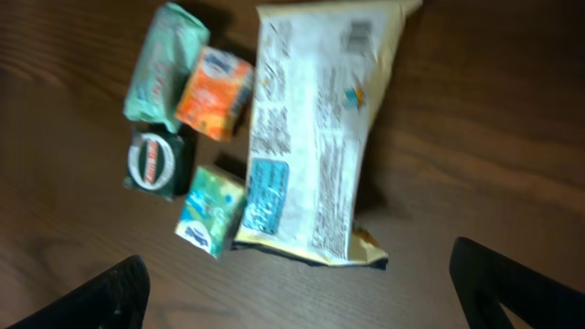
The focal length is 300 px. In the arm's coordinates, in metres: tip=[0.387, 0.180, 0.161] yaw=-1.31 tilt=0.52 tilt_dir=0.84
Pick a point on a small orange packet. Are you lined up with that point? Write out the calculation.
Small orange packet: at (216, 94)
Going straight down, the gripper lands at: (339, 215)
Gap right in the image ≈ -0.111 m
Gap up in the image ≈ 0.095 m
Image right, in the arm's axes = (cos(yaw), sin(yaw)) = (cos(-1.31), sin(-1.31)) = (0.258, -0.966)
Image up, in the arm's axes = (-sin(yaw), cos(yaw)) = (0.966, 0.258)
Move = gap right × image right + gap up × image up = -0.111 × (0.258, -0.966) + 0.095 × (0.966, 0.258) = (0.063, 0.132) m
Target = tip + move = (0.387, 0.180) + (0.063, 0.132) = (0.450, 0.312) m
Length of the move = √(0.063² + 0.132²) = 0.146 m
Lined up (within 0.02 m)? 0.146 ≥ 0.02, so no
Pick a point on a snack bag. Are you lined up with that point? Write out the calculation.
Snack bag: at (216, 199)
Going straight down, the gripper lands at: (339, 215)
Gap right in the image ≈ -0.115 m
Gap up in the image ≈ 0.002 m
Image right, in the arm's axes = (cos(yaw), sin(yaw)) = (cos(-1.31), sin(-1.31)) = (0.258, -0.966)
Image up, in the arm's axes = (-sin(yaw), cos(yaw)) = (0.966, 0.258)
Move = gap right × image right + gap up × image up = -0.115 × (0.258, -0.966) + 0.002 × (0.966, 0.258) = (-0.028, 0.112) m
Target = tip + move = (0.387, 0.180) + (-0.028, 0.112) = (0.359, 0.292) m
Length of the move = √((-0.028)² + 0.112²) = 0.115 m
Lined up (within 0.02 m)? 0.115 ≥ 0.02, so no
